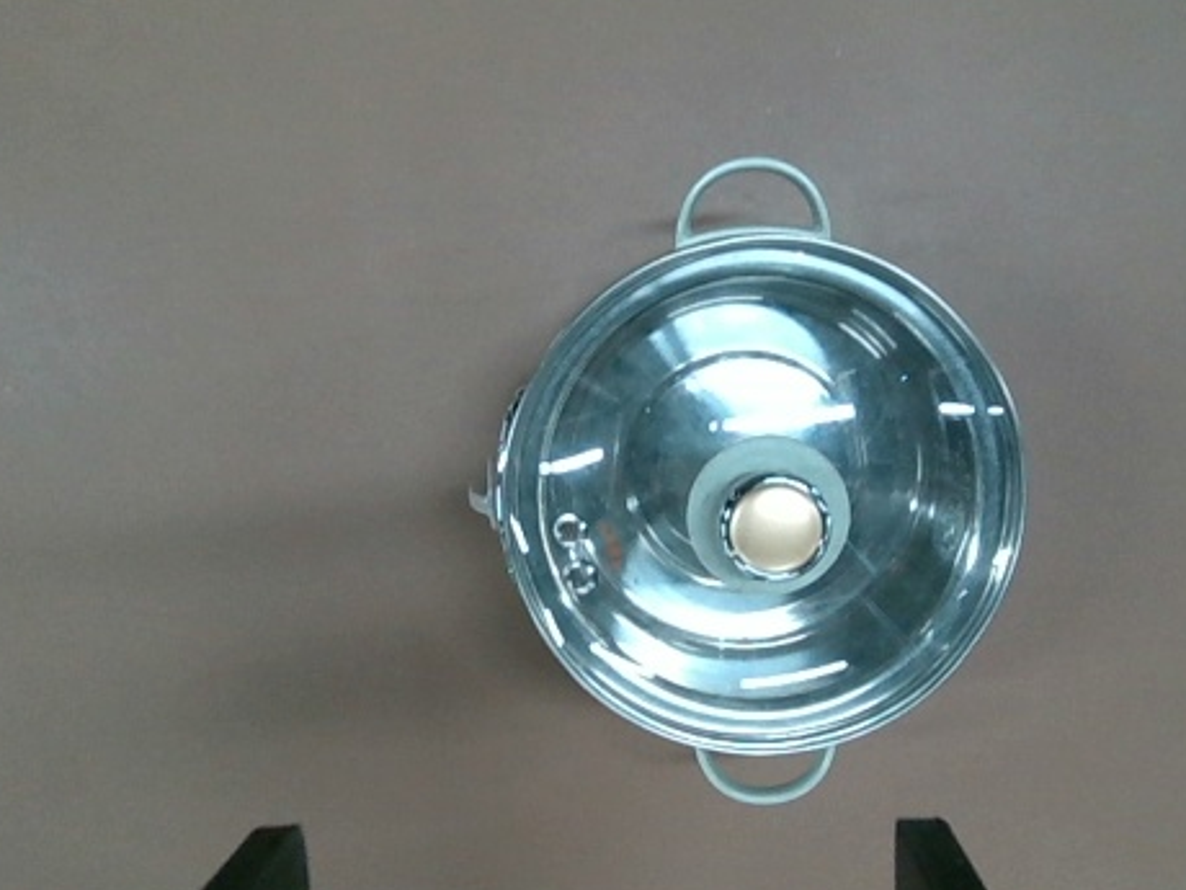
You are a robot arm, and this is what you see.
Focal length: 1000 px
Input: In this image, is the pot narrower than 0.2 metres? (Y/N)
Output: N.
